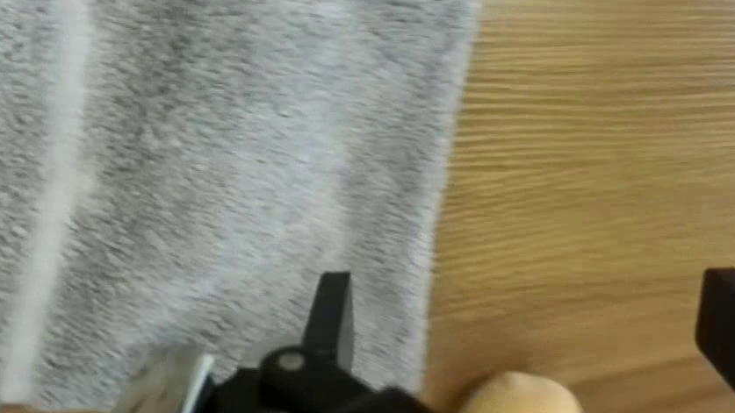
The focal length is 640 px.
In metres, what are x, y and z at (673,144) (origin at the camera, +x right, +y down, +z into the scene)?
(0.134, -0.027, 0.273)

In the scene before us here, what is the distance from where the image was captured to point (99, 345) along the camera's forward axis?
0.23m

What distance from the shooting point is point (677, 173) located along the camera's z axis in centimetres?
27.6

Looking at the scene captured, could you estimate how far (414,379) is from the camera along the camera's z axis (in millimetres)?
262

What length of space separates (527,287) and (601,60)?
99 mm

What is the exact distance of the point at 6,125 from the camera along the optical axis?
22.0 centimetres

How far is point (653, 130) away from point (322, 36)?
14.6cm

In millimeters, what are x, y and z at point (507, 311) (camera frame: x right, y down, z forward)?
(59, 45, 267)

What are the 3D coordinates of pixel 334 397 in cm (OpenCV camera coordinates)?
(-0.5, 3.0, 10.2)

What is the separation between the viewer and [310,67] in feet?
0.78

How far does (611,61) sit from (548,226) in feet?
0.24

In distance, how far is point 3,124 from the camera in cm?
21.9

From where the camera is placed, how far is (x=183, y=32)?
0.745ft

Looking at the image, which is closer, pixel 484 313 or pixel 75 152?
pixel 75 152

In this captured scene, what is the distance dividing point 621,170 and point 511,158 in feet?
0.17

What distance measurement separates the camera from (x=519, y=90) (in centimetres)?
25.5

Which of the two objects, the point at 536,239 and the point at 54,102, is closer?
the point at 54,102

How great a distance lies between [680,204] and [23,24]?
0.862 ft

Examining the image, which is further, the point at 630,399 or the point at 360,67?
the point at 630,399

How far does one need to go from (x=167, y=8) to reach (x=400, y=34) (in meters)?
0.08

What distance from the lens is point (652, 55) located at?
0.27m
